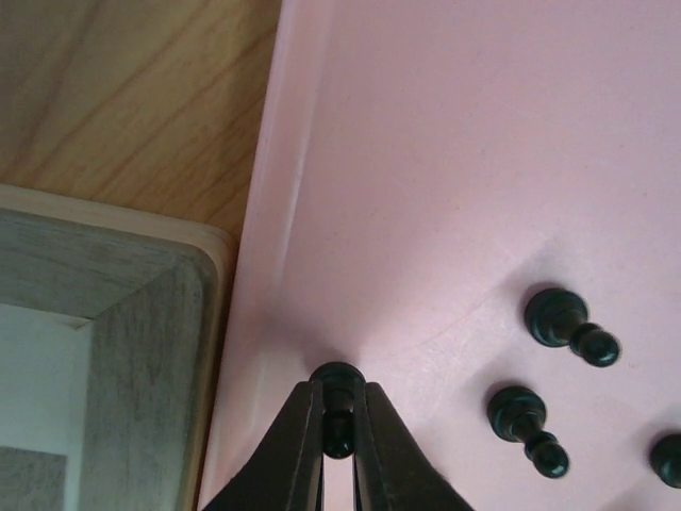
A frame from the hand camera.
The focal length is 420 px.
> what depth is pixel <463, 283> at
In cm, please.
10.8cm
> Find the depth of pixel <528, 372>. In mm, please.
114mm
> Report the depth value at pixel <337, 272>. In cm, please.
10.6cm
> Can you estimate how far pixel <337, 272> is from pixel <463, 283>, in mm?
33mm
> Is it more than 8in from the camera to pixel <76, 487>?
nope
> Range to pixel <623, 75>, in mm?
97mm
